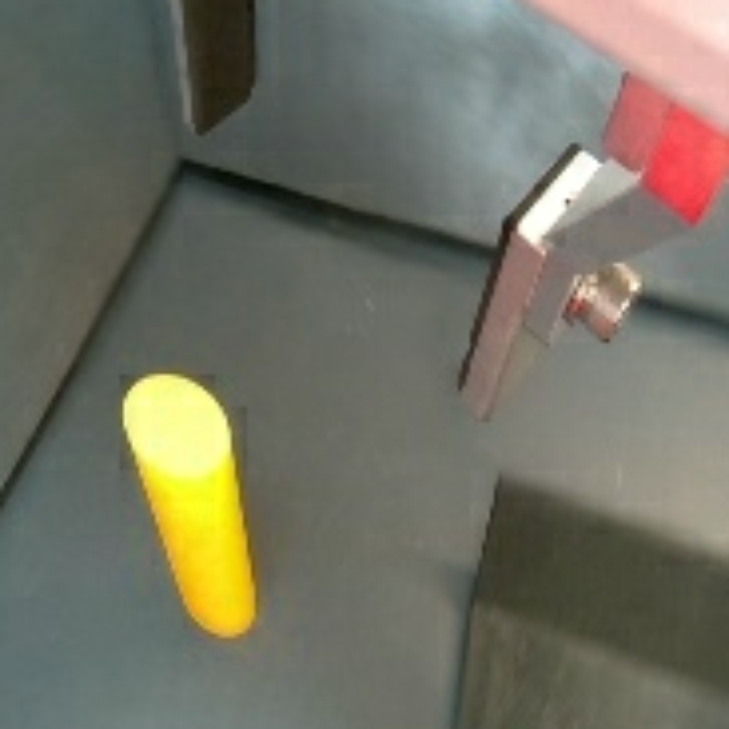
Identify whichever of the point at (428, 523) and the point at (675, 276) lies farther from the camera. The farther one is the point at (675, 276).
More than 6 inches between the camera and the point at (587, 599)? (yes/no) yes
Depth to the point at (380, 101), please. (in inches) Close to 13.6 inches.
Please report the distance between the lens and the point at (45, 29). (in inches) I'd estimate 12.1 inches.
What's the range from the camera to the point at (384, 141)? (in inches) That's 13.7 inches.
The point at (336, 683) is less than 7 inches from camera, true? (yes/no) no
Taking depth into account, what's the distance between the point at (428, 523) and the point at (675, 276)? (in inches) ~6.5 inches
